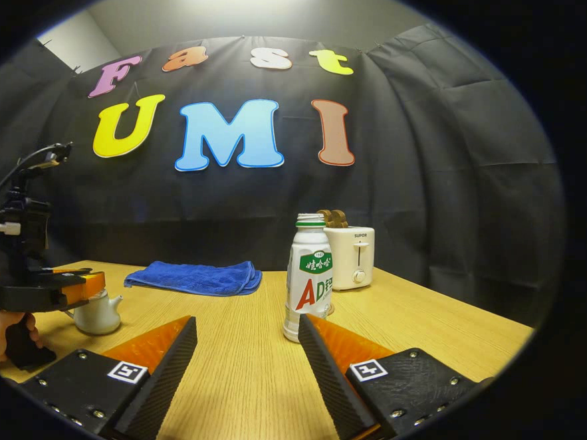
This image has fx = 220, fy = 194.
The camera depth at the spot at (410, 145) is 78 cm.
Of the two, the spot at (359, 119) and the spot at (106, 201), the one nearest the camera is the spot at (106, 201).
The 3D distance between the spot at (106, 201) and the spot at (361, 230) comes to 83 cm.
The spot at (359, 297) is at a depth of 45 cm.
